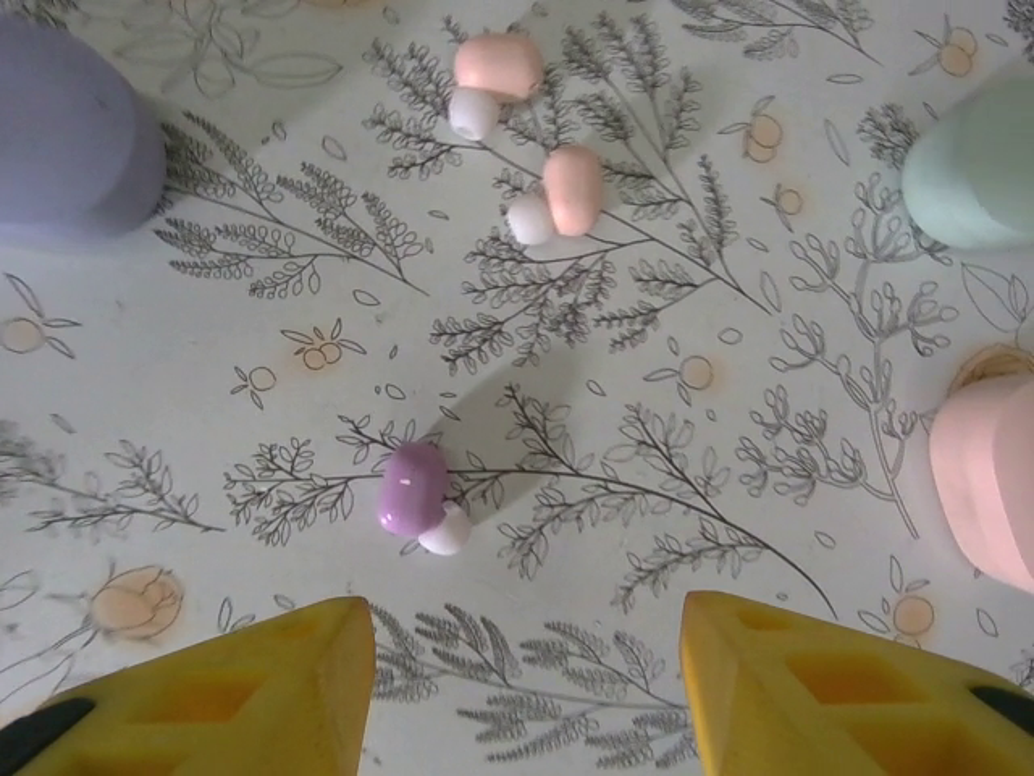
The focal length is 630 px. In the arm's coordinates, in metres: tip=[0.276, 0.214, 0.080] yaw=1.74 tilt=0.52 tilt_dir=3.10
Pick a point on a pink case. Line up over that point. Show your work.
Pink case: at (989, 487)
Spot straight below the gripper: (494, 550)
Offset right in the image ≈ 0.123 m
Offset up in the image ≈ 0.013 m
Image right, in the arm's axes = (cos(yaw), sin(yaw)) = (cos(1.74), sin(1.74)) = (-0.168, 0.986)
Image up, in the arm's axes = (-sin(yaw), cos(yaw)) = (-0.986, -0.168)
Move = offset right × image right + offset up × image up = 0.123 × (-0.168, 0.986) + 0.013 × (-0.986, -0.168) = (-0.033, 0.119) m
Target = tip + move = (0.276, 0.214) + (-0.033, 0.119) = (0.243, 0.333) m
Distance to move = √((-0.033)² + 0.119²) = 0.123 m
Lined up before the move (within 0.02 m)? 0.123 ≥ 0.02, so no
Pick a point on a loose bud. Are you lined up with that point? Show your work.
Loose bud: at (416, 490)
Spot straight below the gripper: (494, 550)
Offset right in the image ≈ -0.019 m
Offset up in the image ≈ 0.016 m
Image right, in the arm's axes = (cos(yaw), sin(yaw)) = (cos(1.74), sin(1.74)) = (-0.168, 0.986)
Image up, in the arm's axes = (-sin(yaw), cos(yaw)) = (-0.986, -0.168)
Move = offset right × image right + offset up × image up = -0.019 × (-0.168, 0.986) + 0.016 × (-0.986, -0.168) = (-0.013, -0.021) m
Target = tip + move = (0.276, 0.214) + (-0.013, -0.021) = (0.263, 0.193) m
Distance to move = √((-0.013)² + (-0.021)²) = 0.025 m
Lined up (within 0.02 m)? 0.025 ≥ 0.02, so no
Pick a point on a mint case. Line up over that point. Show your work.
Mint case: at (978, 162)
Spot straight below the gripper: (494, 550)
Offset right in the image ≈ 0.119 m
Offset up in the image ≈ 0.094 m
Image right, in the arm's axes = (cos(yaw), sin(yaw)) = (cos(1.74), sin(1.74)) = (-0.168, 0.986)
Image up, in the arm's axes = (-sin(yaw), cos(yaw)) = (-0.986, -0.168)
Move = offset right × image right + offset up × image up = 0.119 × (-0.168, 0.986) + 0.094 × (-0.986, -0.168) = (-0.113, 0.102) m
Target = tip + move = (0.276, 0.214) + (-0.113, 0.102) = (0.163, 0.316) m
Distance to move = √((-0.113)² + 0.102²) = 0.152 m
Lined up before the move (within 0.02 m)? 0.152 ≥ 0.02, so no
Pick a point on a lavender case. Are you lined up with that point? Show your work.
Lavender case: at (65, 131)
Spot straight below the gripper: (494, 550)
Offset right in the image ≈ -0.084 m
Offset up in the image ≈ 0.086 m
Image right, in the arm's axes = (cos(yaw), sin(yaw)) = (cos(1.74), sin(1.74)) = (-0.168, 0.986)
Image up, in the arm's axes = (-sin(yaw), cos(yaw)) = (-0.986, -0.168)
Move = offset right × image right + offset up × image up = -0.084 × (-0.168, 0.986) + 0.086 × (-0.986, -0.168) = (-0.071, -0.097) m
Target = tip + move = (0.276, 0.214) + (-0.071, -0.097) = (0.205, 0.117) m
Distance to move = √((-0.071)² + (-0.097)²) = 0.120 m
Lined up (within 0.02 m)? 0.120 ≥ 0.02, so no
